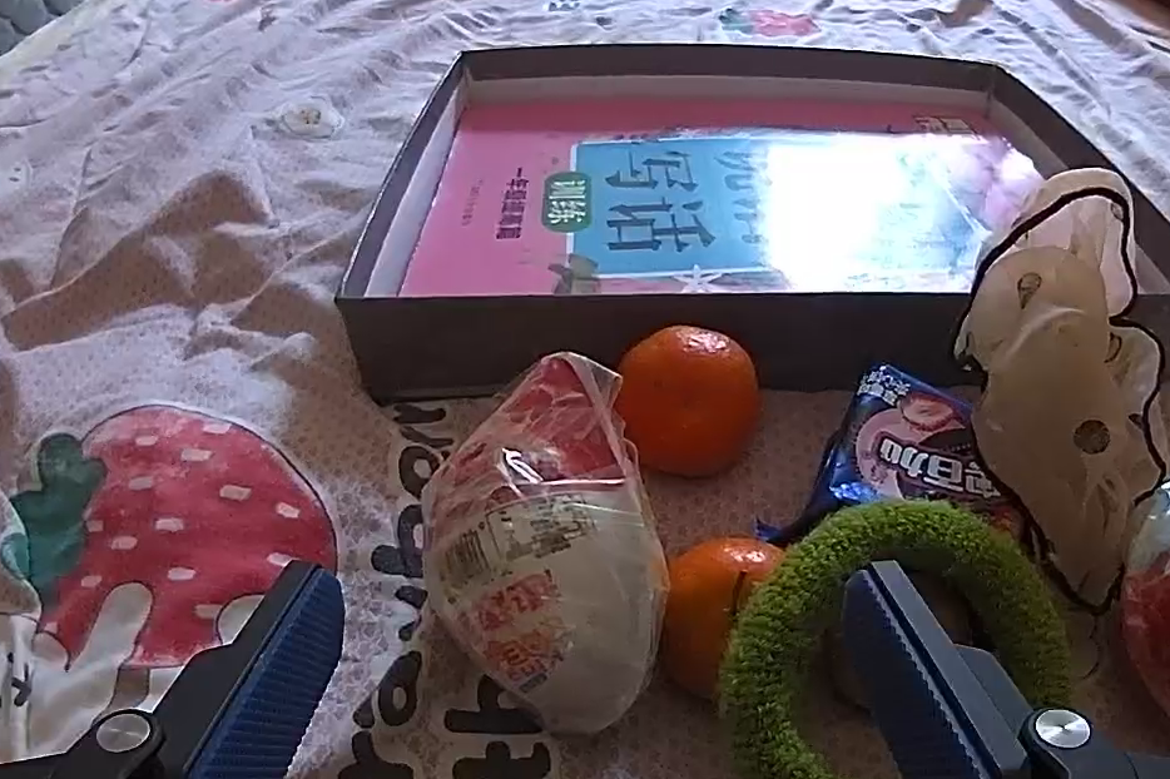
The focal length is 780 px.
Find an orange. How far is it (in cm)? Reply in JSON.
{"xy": [685, 402], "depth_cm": 19.4}
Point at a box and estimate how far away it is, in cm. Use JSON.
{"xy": [811, 204], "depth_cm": 30.6}
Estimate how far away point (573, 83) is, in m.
0.39
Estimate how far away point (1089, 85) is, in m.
0.45
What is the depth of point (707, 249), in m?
0.28
